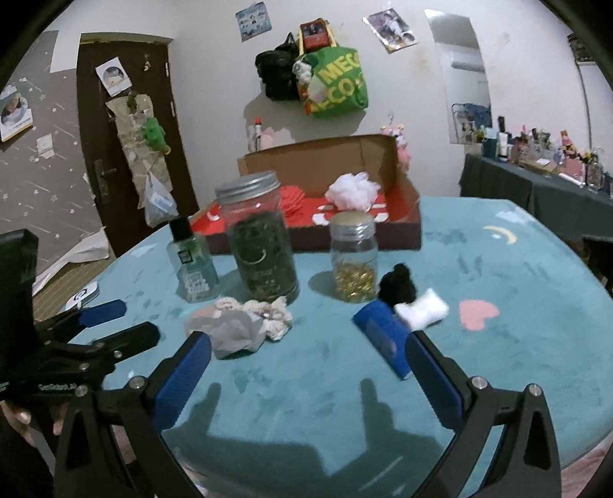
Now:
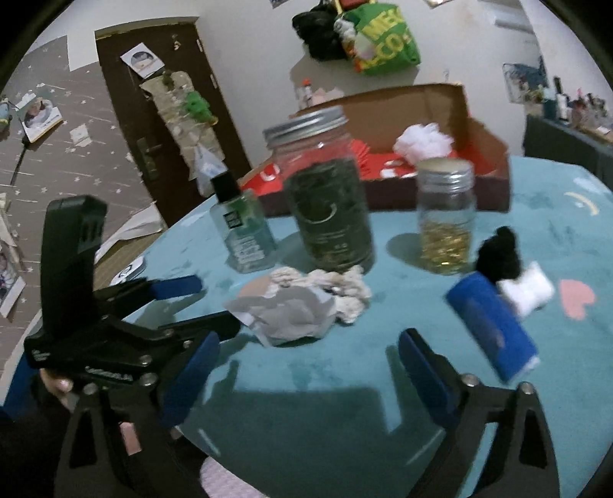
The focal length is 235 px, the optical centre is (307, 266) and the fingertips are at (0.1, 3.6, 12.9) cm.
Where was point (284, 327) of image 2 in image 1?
[226, 341]
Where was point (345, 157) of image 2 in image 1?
[275, 213]
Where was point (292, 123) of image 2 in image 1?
[237, 187]
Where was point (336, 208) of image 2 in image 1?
[266, 253]
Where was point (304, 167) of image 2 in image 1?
[243, 220]
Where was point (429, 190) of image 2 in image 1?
[339, 239]
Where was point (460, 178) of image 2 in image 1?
[363, 229]
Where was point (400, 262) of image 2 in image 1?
[319, 294]
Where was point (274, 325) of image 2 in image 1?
[219, 340]
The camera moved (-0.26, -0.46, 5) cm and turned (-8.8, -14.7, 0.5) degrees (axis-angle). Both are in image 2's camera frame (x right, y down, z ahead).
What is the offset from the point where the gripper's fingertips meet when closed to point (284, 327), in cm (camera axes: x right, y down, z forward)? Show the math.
Same point in image 1: (226, 341)
Lens distortion: too large to triangulate
Estimated depth ≈ 13.7 cm
Right of the camera ≈ -1.4 cm
Down from the camera ≈ 3.7 cm
From the fingertips = (right, down, depth) − fingertips = (-1.4, 3.7, 13.7) − (0.1, 3.6, 12.9) = (-1.5, 0.1, 0.8) cm
Would the fingertips close on that exact spot? maybe
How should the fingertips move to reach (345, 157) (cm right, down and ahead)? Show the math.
Same point in image 1: (275, 213)
Lens distortion: too large to triangulate
Estimated depth ≈ 13.6 cm
Right of the camera ≈ 2.4 cm
Down from the camera ≈ -6.9 cm
From the fingertips = (right, down, depth) − fingertips = (2.4, -6.9, 13.6) − (0.1, 3.6, 12.9) = (2.3, -10.5, 0.7) cm
Would the fingertips close on that exact spot? no
